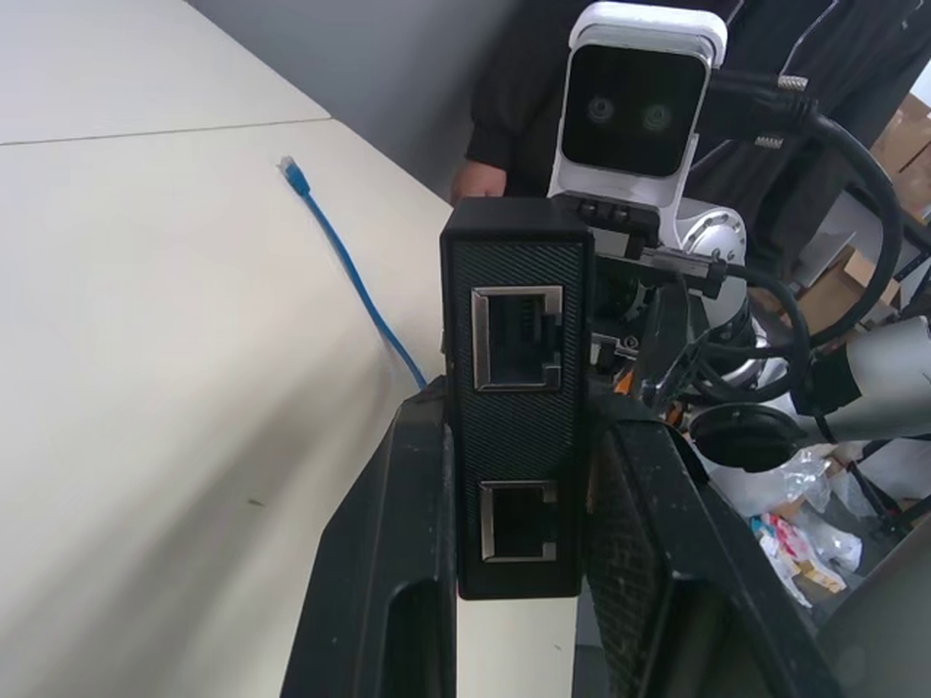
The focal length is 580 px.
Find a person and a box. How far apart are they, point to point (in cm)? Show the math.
Person: at (509, 87), depth ≈ 79.7 cm
Box: at (515, 393), depth ≈ 8.2 cm
Offset in the image plane ≈ 37.8 cm
Depth offset = 79.7 - 8.2 = 71.5 cm
Total distance = √(offset in the image plane² + depth offset²) = √(37.8² + 71.5²) = 80.9 cm
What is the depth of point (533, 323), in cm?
8.1
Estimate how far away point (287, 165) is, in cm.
45.7
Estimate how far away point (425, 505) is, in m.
0.07
